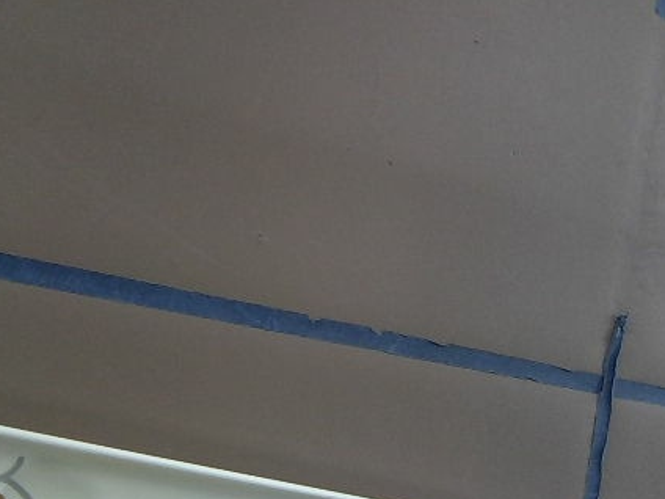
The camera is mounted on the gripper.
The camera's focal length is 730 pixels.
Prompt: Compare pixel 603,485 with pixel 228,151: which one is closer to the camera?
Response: Pixel 603,485 and pixel 228,151 differ in depth, and the closer of them is pixel 228,151.

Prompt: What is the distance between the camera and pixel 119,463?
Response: Pixel 119,463 is at a depth of 0.287 m.

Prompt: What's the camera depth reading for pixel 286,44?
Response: Pixel 286,44 sits 0.326 m from the camera.

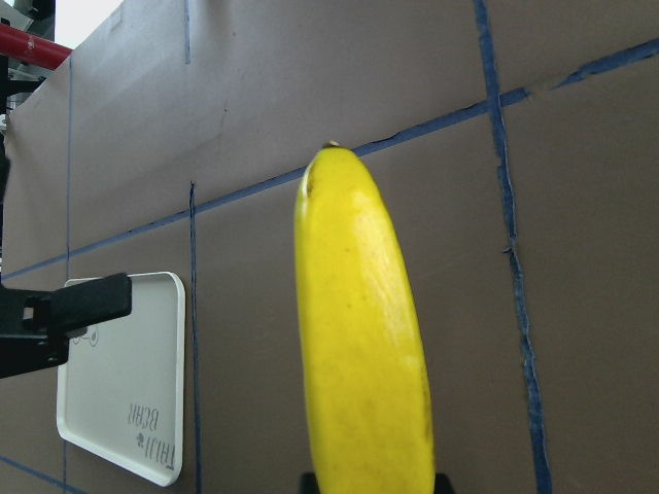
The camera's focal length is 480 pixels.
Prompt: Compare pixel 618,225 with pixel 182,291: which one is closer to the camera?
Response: Pixel 618,225 and pixel 182,291 differ in depth, and the closer of them is pixel 618,225.

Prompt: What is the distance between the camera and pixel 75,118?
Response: Pixel 75,118 is at a depth of 0.891 m.

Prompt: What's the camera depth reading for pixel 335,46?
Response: Pixel 335,46 sits 0.470 m from the camera.

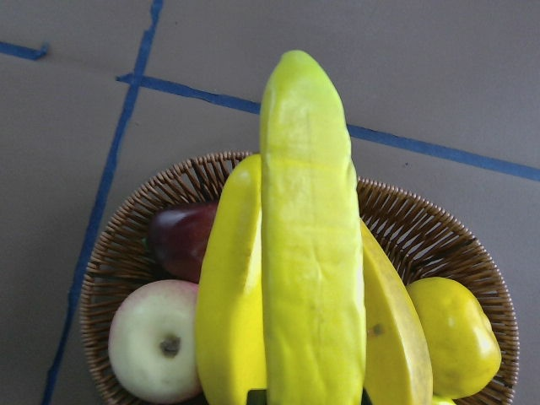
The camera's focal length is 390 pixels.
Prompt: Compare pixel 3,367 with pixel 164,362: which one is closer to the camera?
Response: Pixel 3,367 and pixel 164,362 differ in depth, and the closer of them is pixel 164,362.

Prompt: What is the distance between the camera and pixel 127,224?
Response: Pixel 127,224 is at a depth of 0.292 m.

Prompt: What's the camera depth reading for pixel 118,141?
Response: Pixel 118,141 sits 0.339 m from the camera.

